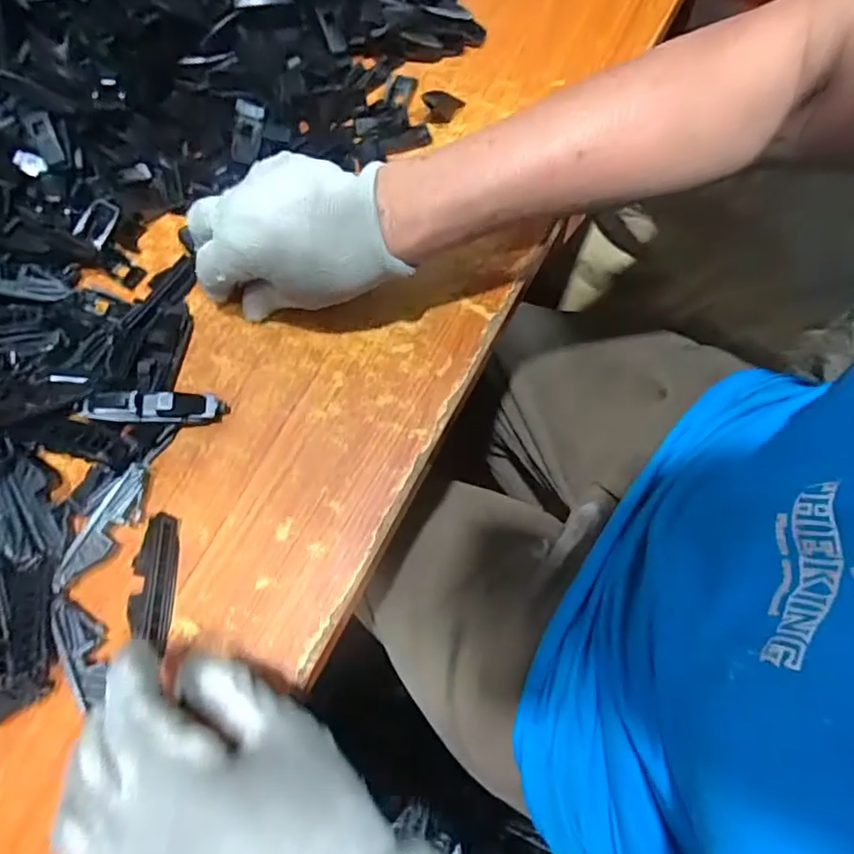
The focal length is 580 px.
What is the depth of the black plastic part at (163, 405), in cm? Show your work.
Edge pixels: (81, 406), (229, 409)
True size ≈ 8.9 cm
Size in pixels = sqrt((229 - 81)^2 + (409 - 406)^2) = 148 px
Distance = focal length * true size / size in pixels = 580 * 8.9 / 148 = 34.9 cm
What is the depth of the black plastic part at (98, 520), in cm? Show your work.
Edge pixels: (149, 470), (52, 583)
True size ≈ 8.7 cm
Size in pixels = sqrt((149 - 52)^2 + (583 - 470)^2) = 149 px
Distance = focal length * true size / size in pixels = 580 * 8.7 / 149 = 33.9 cm
